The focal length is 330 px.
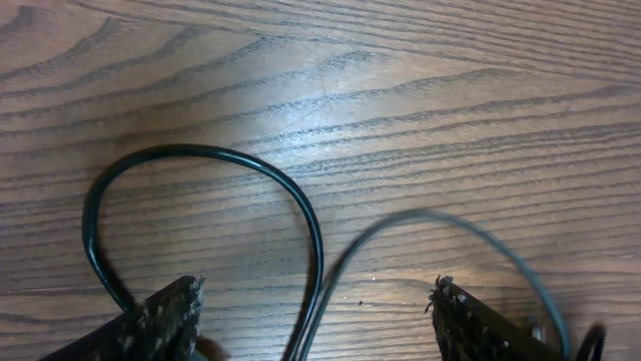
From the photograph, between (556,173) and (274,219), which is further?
(556,173)

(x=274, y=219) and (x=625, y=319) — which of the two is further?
(x=625, y=319)

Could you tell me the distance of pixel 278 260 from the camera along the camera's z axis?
0.554ft

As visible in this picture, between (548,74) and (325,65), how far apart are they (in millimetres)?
142

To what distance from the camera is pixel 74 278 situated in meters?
0.146

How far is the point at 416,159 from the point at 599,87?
0.457 feet

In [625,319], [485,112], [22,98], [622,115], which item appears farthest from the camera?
[625,319]

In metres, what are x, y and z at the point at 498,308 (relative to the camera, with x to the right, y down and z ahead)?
(0.115, 0.083, 0.210)

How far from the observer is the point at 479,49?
0.184 m

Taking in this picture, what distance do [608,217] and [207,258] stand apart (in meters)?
0.265

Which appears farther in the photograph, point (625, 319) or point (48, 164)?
point (625, 319)

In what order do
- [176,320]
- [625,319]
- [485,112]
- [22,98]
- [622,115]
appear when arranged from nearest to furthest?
[176,320] → [22,98] → [485,112] → [622,115] → [625,319]

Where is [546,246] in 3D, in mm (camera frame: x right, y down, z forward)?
(149, 43, 214)

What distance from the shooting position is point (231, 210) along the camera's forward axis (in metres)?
0.160

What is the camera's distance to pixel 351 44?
16.5cm

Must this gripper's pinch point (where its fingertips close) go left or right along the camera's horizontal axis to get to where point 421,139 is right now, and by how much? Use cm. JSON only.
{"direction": "right", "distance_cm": 5.6}

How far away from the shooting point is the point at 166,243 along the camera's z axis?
0.154 m

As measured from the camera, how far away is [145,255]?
0.500 feet

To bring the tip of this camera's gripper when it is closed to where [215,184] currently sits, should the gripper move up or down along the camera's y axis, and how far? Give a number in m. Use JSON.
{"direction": "up", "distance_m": 0.032}

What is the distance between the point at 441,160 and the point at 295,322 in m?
0.121

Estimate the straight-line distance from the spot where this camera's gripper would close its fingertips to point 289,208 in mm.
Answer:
76

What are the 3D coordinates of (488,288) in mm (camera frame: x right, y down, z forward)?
(106, 68, 206)

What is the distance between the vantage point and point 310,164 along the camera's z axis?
0.167 m

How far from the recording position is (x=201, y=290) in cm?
16.1

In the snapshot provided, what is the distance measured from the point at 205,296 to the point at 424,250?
0.122 metres

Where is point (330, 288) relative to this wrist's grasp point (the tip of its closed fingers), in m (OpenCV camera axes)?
(0.006, 0.025, 0.083)

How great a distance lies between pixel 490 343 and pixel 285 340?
0.431 ft
